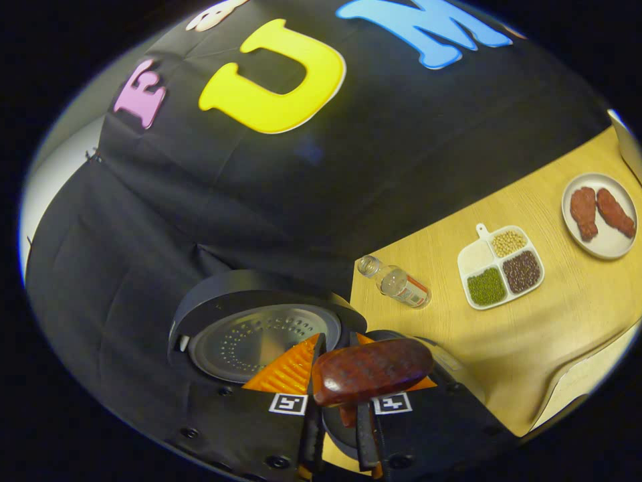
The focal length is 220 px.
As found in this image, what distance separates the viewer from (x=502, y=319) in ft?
0.80

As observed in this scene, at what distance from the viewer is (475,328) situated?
28.0cm

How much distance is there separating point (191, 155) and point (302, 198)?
339 mm

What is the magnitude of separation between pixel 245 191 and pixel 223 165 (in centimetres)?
9.7

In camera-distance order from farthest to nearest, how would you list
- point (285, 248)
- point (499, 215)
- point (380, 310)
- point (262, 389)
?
1. point (285, 248)
2. point (380, 310)
3. point (499, 215)
4. point (262, 389)

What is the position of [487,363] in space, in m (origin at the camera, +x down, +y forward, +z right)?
(0.235, 0.215, 0.274)

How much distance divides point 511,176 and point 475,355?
1.561 ft

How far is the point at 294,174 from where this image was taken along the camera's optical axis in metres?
0.47

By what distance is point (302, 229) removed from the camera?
0.58 meters

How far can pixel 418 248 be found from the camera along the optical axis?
0.51 metres

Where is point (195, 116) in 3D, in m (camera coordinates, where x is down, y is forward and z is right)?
(-0.347, 0.368, -0.317)

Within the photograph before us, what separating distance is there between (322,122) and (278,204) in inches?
10.08

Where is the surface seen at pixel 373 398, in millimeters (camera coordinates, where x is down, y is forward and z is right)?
(74, 63, 20)

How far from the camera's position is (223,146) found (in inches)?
16.88

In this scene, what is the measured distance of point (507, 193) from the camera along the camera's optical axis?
1.130ft

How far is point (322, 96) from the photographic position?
31.9cm

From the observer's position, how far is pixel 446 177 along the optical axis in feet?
1.34

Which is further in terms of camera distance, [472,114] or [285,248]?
[285,248]

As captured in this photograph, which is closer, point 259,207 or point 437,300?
point 437,300

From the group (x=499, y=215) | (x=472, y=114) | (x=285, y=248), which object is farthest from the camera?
(x=285, y=248)

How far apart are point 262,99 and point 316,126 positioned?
0.451ft

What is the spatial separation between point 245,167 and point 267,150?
3.03 inches
